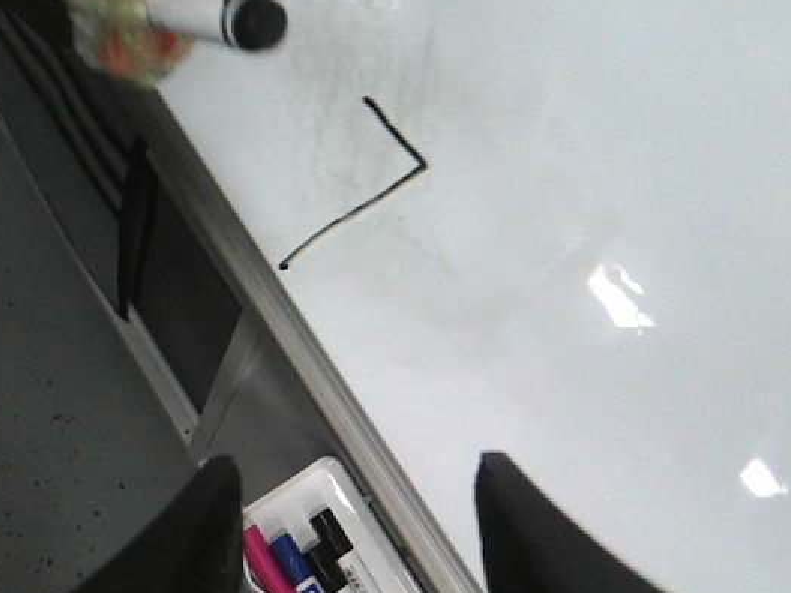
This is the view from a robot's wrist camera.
How much space is there between your fingertips and the marker located at (287, 553)?
a: 36.7 cm
b: 22.5 cm
Answer: a
